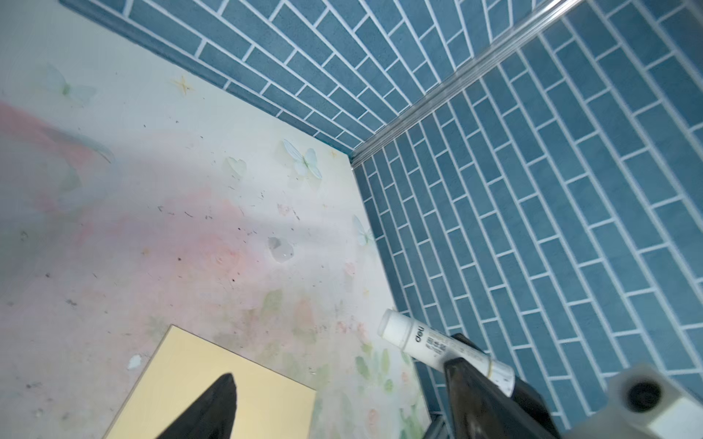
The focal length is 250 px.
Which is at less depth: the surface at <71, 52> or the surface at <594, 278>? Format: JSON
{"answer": "surface at <71, 52>"}

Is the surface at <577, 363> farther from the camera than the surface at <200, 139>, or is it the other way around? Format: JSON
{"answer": "surface at <577, 363>"}

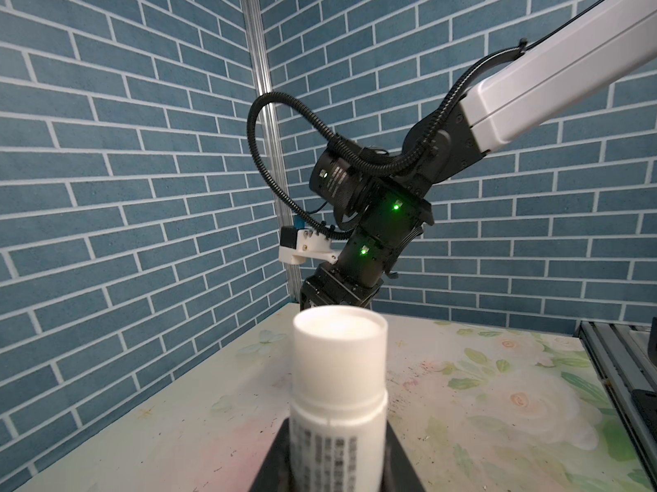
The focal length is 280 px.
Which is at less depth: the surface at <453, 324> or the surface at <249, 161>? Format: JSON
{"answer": "surface at <453, 324>"}

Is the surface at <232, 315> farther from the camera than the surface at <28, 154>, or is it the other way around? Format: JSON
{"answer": "surface at <232, 315>"}

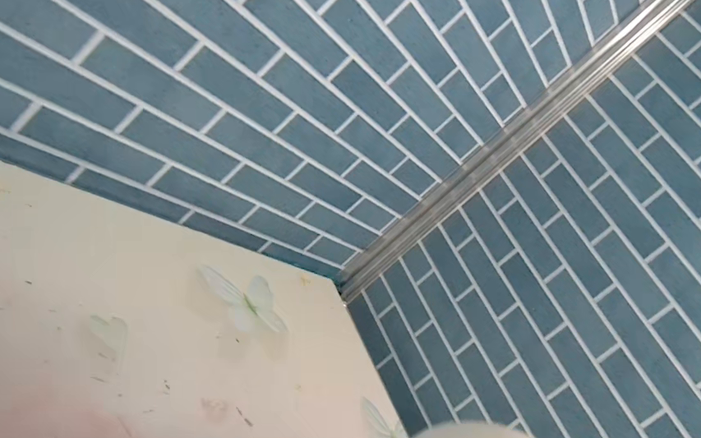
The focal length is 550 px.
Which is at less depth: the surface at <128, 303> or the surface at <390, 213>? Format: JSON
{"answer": "surface at <128, 303>"}

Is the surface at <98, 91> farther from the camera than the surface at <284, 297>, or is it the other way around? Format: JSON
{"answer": "surface at <284, 297>"}

